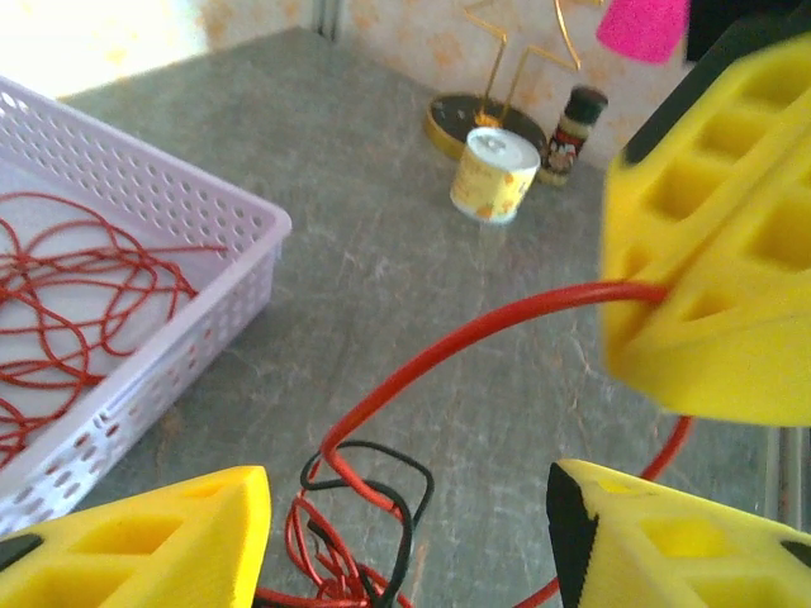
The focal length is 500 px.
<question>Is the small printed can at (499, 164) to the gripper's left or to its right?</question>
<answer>right</answer>
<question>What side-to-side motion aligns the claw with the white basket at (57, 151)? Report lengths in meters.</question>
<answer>left: 0.268m</answer>
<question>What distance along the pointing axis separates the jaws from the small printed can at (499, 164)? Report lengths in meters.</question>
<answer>0.408m</answer>
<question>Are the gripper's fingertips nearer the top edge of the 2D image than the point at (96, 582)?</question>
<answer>yes</answer>
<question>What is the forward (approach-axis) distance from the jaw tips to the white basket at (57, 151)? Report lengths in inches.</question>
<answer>12.5in</answer>
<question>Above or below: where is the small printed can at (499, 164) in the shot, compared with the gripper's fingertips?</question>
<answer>above</answer>
